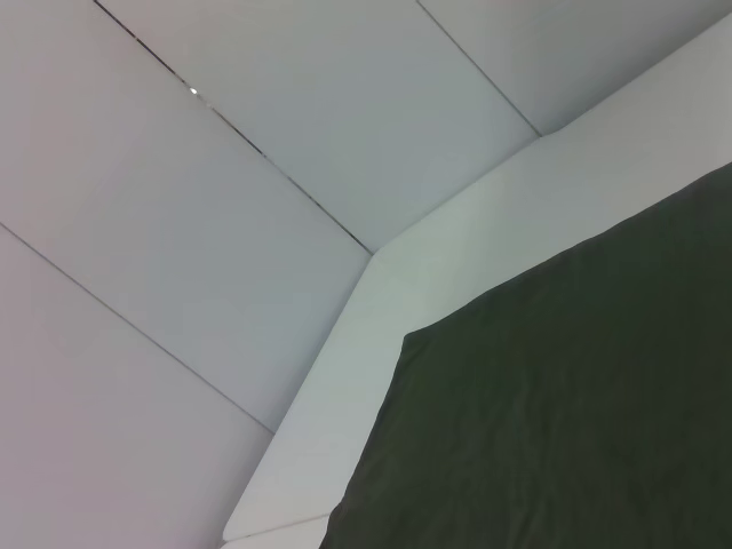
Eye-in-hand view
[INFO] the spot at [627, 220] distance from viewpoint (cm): 65.2
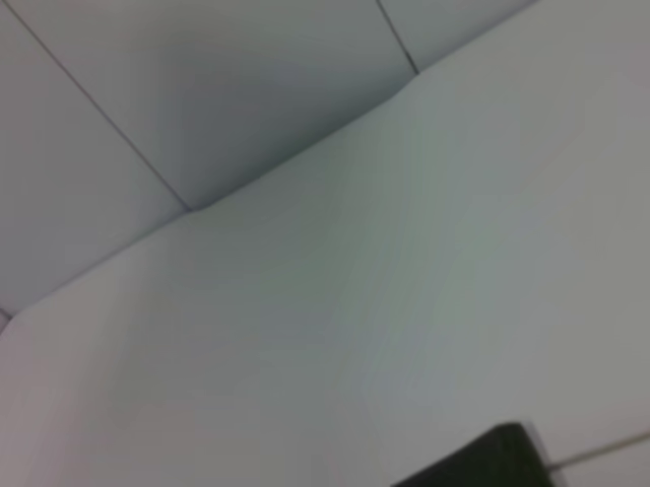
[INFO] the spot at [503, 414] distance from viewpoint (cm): 36.3
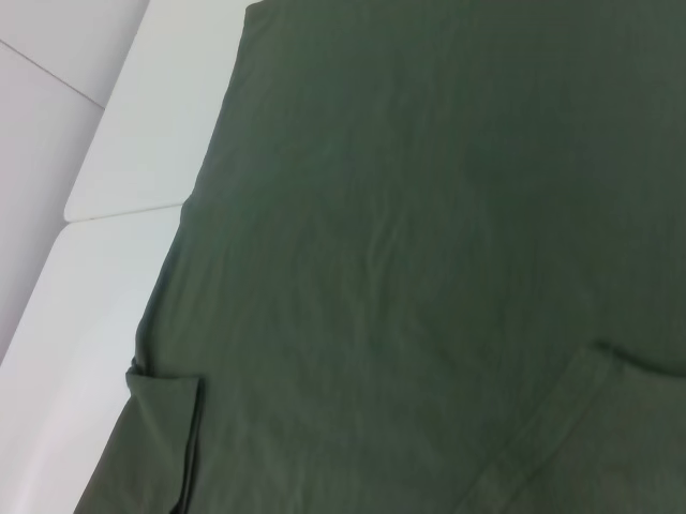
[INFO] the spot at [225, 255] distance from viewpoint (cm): 57.1
